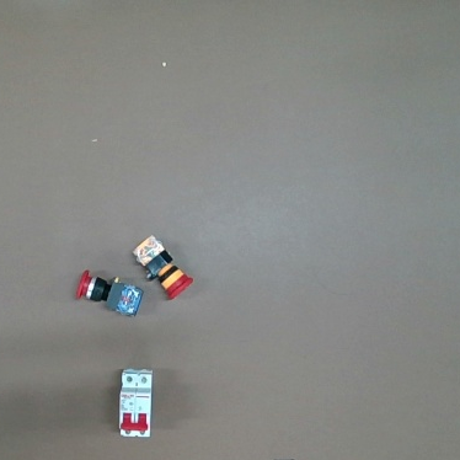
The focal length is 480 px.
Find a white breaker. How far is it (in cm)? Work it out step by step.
Location: (137, 402)
Endpoints: (135, 369), (135, 437)
Apparent size = 437 - 369 = 68 px
Actual size ~ 7.8 cm
Distance = focal length * actual size / apparent size = 480 * 7.8 / 68 = 55.1 cm
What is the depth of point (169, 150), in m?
0.60
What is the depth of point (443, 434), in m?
0.61
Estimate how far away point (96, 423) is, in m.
0.61
